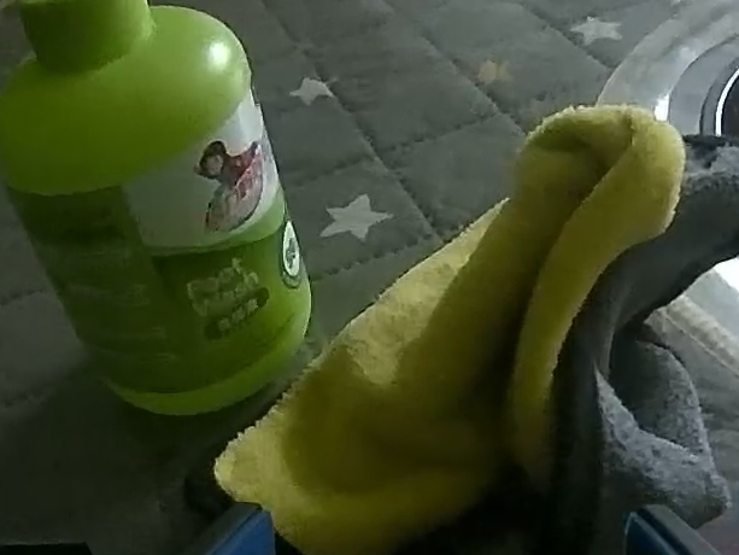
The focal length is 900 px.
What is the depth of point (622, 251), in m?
0.181
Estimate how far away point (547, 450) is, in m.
0.175
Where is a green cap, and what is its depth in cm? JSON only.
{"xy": [82, 11], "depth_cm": 17.2}
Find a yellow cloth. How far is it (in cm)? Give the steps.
Pixel: (430, 392)
Edges: (302, 553), (684, 159)
Size in pixels = √((684 − 302)² + (553 − 159)²) = 549 px
True size ≈ 11.4 cm
Depth = focal length × true size / size in pixels = 900 × 11.4 / 549 = 18.7 cm
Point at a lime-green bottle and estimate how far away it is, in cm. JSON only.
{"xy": [129, 135], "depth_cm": 17.8}
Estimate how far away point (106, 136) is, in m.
0.177
